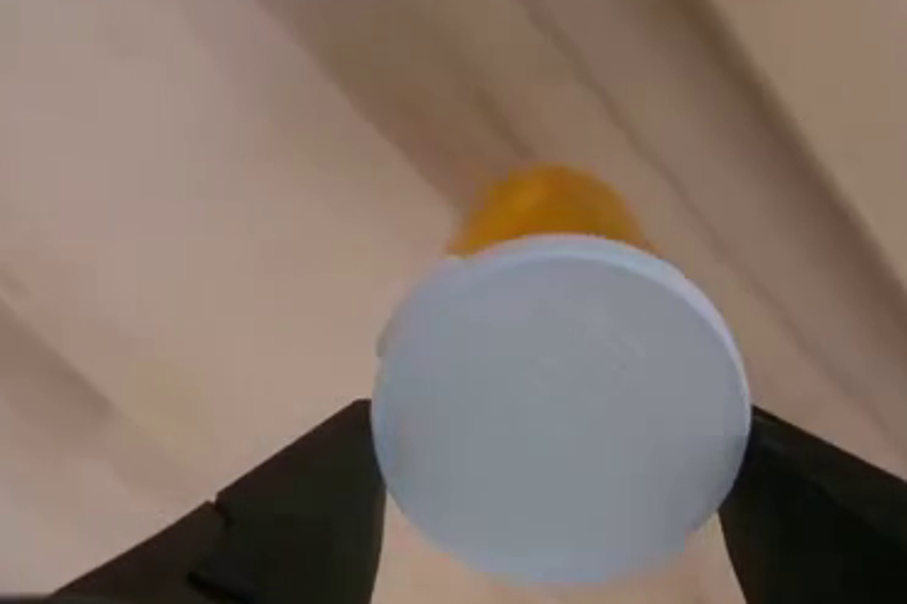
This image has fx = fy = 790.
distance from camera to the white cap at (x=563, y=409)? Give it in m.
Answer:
0.090 metres from the camera.
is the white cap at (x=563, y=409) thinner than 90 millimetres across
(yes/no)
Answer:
yes
